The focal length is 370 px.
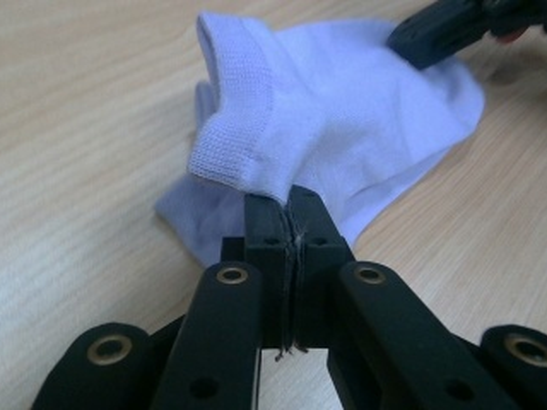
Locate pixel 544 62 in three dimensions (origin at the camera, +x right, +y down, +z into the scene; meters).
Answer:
(0.188, -0.100, 0.273)

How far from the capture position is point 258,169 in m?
0.100

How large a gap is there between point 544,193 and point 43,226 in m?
0.241

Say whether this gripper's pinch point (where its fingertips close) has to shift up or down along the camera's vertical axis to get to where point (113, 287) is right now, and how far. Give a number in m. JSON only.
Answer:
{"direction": "down", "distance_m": 0.023}

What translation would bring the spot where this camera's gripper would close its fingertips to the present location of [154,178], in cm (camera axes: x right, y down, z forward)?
(-5.1, -1.8, 3.8)

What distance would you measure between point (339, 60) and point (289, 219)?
109 mm

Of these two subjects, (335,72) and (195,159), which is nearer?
(195,159)

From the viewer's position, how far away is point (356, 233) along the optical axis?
0.164m

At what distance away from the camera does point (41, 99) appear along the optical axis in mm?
154

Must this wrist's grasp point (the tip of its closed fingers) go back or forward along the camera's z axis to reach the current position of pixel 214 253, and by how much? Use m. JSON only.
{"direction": "forward", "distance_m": 0.019}

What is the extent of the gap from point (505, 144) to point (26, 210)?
0.242 m

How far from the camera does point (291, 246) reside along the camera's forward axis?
0.086 meters

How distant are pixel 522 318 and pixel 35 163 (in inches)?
8.43

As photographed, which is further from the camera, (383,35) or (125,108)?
(383,35)

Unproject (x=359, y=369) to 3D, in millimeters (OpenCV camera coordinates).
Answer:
(15, 29, 67)

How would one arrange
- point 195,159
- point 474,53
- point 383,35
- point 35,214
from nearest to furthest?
point 195,159 → point 35,214 → point 383,35 → point 474,53

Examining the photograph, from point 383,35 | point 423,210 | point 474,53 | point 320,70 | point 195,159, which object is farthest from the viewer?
point 474,53

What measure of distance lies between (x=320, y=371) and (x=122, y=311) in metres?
0.073

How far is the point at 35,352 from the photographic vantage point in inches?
4.37

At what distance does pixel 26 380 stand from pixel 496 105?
0.890 ft

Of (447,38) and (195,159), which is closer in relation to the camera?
(195,159)

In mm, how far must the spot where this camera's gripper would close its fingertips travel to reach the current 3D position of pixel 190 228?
41

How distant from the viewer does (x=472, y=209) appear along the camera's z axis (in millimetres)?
190

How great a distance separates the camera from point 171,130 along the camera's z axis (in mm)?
164

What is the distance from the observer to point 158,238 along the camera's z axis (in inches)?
5.49

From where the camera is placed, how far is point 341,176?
0.140 metres

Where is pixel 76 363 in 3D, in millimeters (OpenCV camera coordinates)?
(-29, 23, 52)
